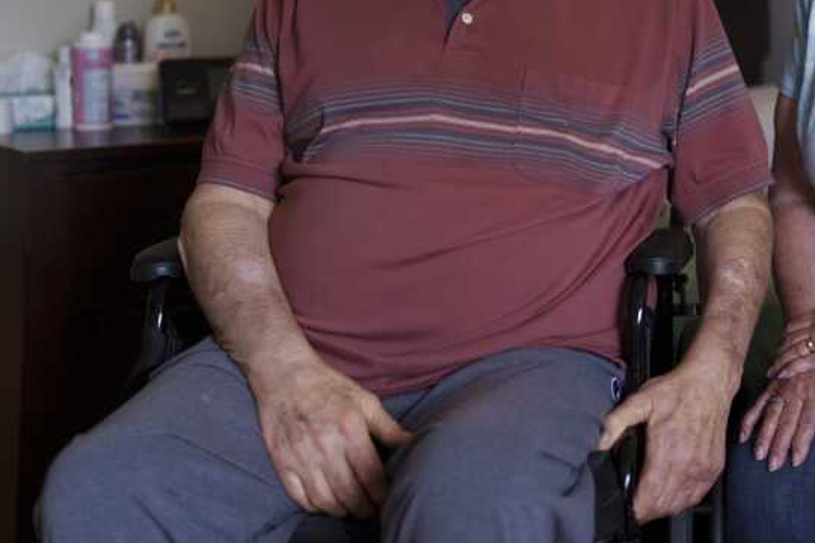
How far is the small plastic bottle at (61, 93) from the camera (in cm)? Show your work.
Opposite edges: (60, 46), (63, 131)
Real span ≈ 14.6 cm
Span in the image = √((63 − 60)² + (131 − 46)²) = 85 px
Focal length ≈ 1540 px
Distance = focal length × real span ÷ span in the image = 1540 × 14.6 ÷ 85 = 264.5 cm
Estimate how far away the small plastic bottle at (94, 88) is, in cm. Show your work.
Opposite edges: (91, 31), (91, 131)
Real span ≈ 17.3 cm
Span in the image = 131 − 31 = 100 px
Distance = focal length × real span ÷ span in the image = 1540 × 17.3 ÷ 100 = 266.4 cm
